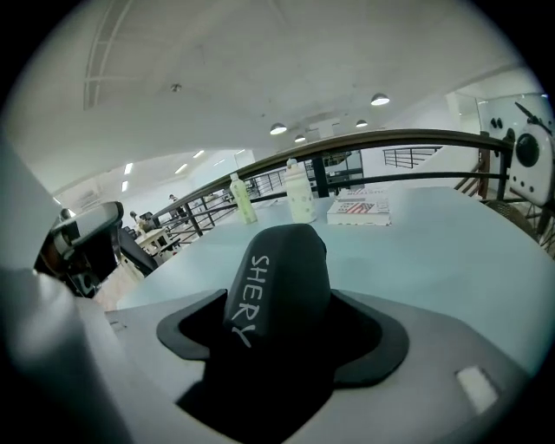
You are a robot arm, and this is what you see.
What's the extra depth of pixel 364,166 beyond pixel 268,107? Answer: Estimated 247.7 centimetres.
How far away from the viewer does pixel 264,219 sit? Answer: About 57.1 centimetres from the camera.
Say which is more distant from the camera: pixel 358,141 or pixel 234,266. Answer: Pixel 358,141.
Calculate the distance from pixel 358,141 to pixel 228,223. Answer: Just about 79.1 centimetres.
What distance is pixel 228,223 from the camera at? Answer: Its depth is about 69.8 centimetres.
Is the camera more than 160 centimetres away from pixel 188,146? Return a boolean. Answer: true
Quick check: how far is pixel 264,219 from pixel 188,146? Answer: That's roughly 346.1 centimetres.
